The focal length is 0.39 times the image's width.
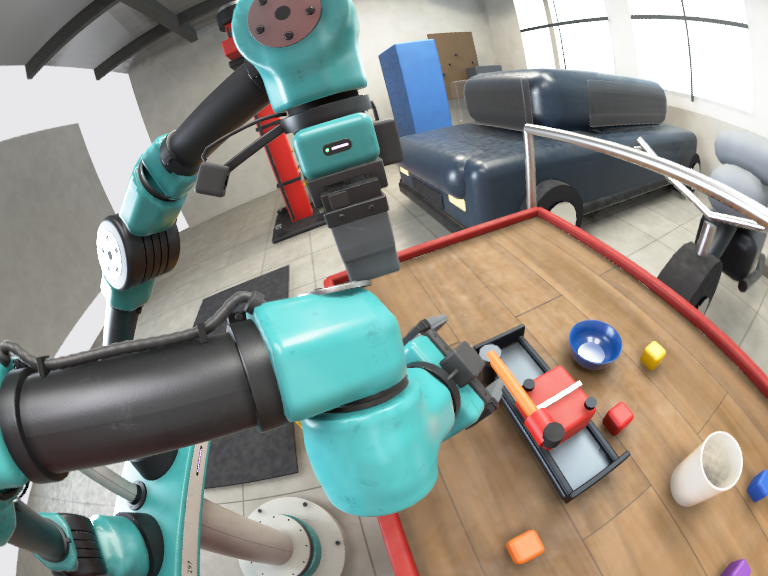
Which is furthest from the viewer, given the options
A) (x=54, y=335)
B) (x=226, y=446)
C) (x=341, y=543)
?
(x=54, y=335)

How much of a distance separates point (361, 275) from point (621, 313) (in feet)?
2.064

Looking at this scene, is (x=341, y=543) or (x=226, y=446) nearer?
(x=341, y=543)

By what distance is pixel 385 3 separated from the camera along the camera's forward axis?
454.5 cm

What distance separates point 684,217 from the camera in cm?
205.5

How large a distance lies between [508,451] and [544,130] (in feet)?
2.760

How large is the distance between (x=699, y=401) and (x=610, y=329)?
0.249 m

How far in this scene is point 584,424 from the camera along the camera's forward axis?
13.19 inches

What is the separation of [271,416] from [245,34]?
0.764ft

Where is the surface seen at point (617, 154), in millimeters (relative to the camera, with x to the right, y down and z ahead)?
(549, -314, 506)

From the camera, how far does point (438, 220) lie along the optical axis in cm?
254.2

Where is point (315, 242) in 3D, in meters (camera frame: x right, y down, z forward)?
(-0.782, -0.519, 3.343)

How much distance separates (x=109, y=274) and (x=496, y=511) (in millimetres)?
643

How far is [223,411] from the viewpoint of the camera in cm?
11.7

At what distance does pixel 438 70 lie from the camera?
12.850ft

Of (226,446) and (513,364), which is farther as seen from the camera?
(226,446)

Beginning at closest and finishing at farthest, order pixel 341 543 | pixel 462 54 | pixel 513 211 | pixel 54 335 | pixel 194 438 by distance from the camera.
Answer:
pixel 194 438 < pixel 341 543 < pixel 513 211 < pixel 54 335 < pixel 462 54

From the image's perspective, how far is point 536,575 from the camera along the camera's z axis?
0.225 m

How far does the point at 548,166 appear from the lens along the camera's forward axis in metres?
1.780

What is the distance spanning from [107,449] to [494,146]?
241.5cm

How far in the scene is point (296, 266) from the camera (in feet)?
9.793

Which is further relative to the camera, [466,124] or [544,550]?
[466,124]

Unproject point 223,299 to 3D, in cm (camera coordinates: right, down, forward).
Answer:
(-165.8, 11.9, 280.1)
